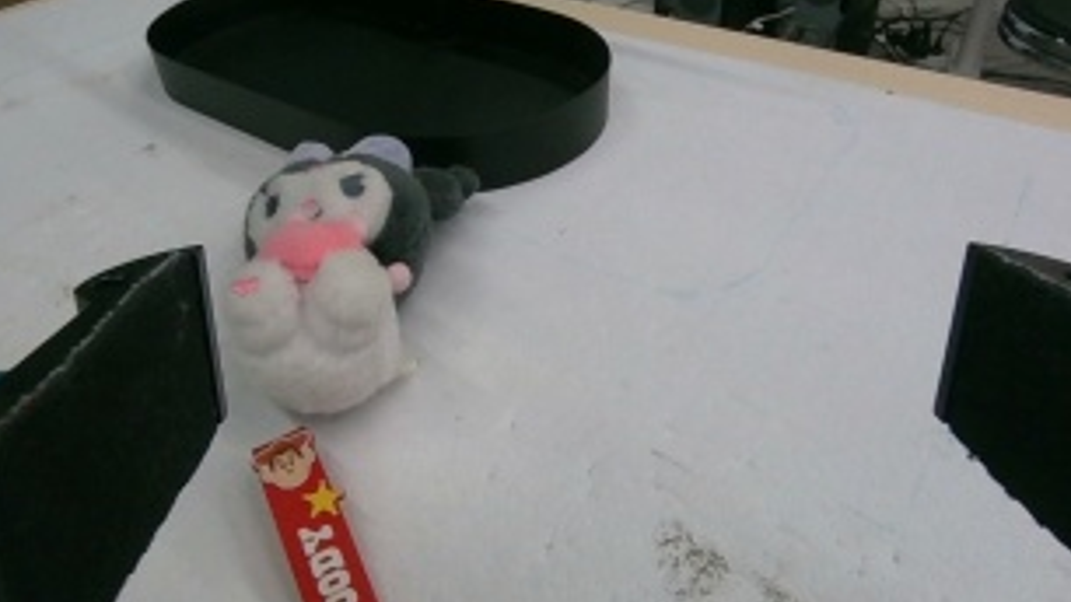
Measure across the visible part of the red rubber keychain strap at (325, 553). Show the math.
Actual span ≈ 1.6 cm
Edge pixels: (292, 566), (354, 543)
Apparent span = √((354 − 292)² + (566 − 543)²) = 66 px
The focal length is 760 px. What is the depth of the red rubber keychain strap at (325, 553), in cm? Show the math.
Depth = focal length × actual span ÷ apparent span = 760 × 1.6 ÷ 66 = 18.4 cm
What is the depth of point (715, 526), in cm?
20.0
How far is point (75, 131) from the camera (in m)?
0.413
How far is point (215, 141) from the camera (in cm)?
39.1
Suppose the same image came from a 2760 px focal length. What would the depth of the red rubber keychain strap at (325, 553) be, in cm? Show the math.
Depth = focal length × actual span ÷ apparent span = 2760 × 1.6 ÷ 66 = 66.9 cm
